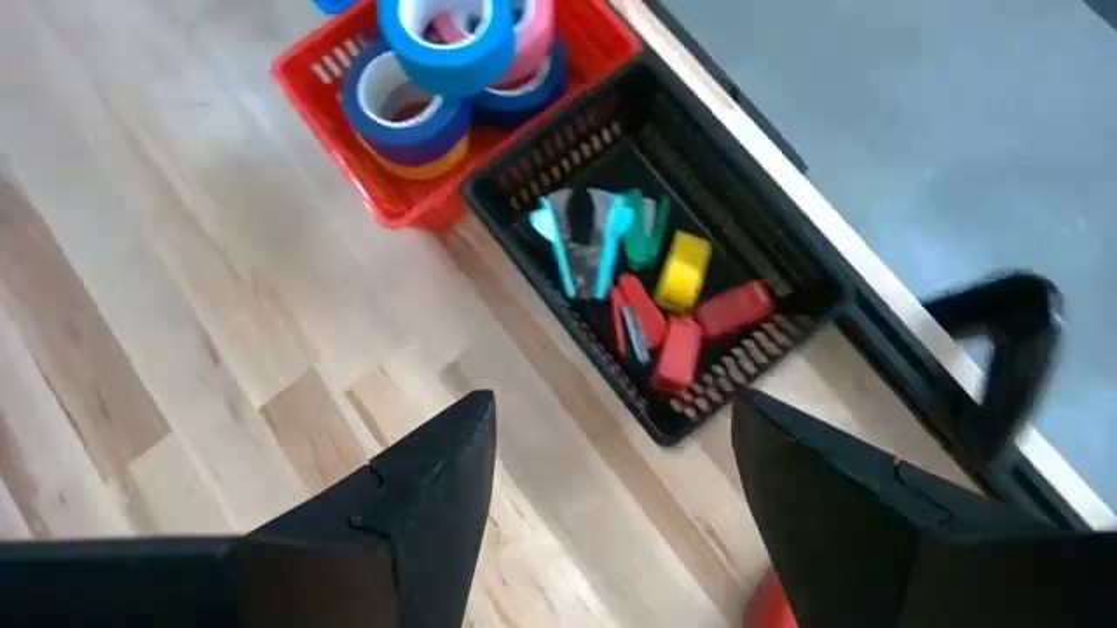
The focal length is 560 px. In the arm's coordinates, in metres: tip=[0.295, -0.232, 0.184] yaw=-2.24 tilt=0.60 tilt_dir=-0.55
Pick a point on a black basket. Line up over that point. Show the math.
Black basket: at (625, 140)
Spot straight below the gripper: (618, 433)
Offset right in the image: about 0.006 m
Offset up in the image: about 0.160 m
Image right, in the arm's axes = (cos(yaw), sin(yaw)) = (cos(-2.24), sin(-2.24)) = (-0.620, -0.784)
Image up, in the arm's axes = (-sin(yaw), cos(yaw)) = (0.784, -0.620)
Move = offset right * image right + offset up * image up = 0.006 * (-0.620, -0.784) + 0.160 * (0.784, -0.620) = (0.122, -0.104) m
Goal = tip + move = (0.295, -0.232) + (0.122, -0.104) = (0.417, -0.336) m
Length of the move = sqrt(0.122^2 + (-0.104)^2) = 0.160 m
Lined up before the move (within 0.02 m)? 0.160 >= 0.02, so no
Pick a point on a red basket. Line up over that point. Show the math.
Red basket: at (606, 53)
Spot straight below the gripper: (618, 433)
Offset right in the image: about -0.005 m
Offset up in the image: about 0.193 m
Image right, in the arm's axes = (cos(yaw), sin(yaw)) = (cos(-2.24), sin(-2.24)) = (-0.620, -0.784)
Image up, in the arm's axes = (-sin(yaw), cos(yaw)) = (0.784, -0.620)
Move = offset right * image right + offset up * image up = -0.005 * (-0.620, -0.784) + 0.193 * (0.784, -0.620) = (0.154, -0.116) m
Goal = tip + move = (0.295, -0.232) + (0.154, -0.116) = (0.449, -0.348) m
Length of the move = sqrt(0.154^2 + (-0.116)^2) = 0.193 m
Lined up before the move (within 0.02 m)? 0.193 >= 0.02, so no
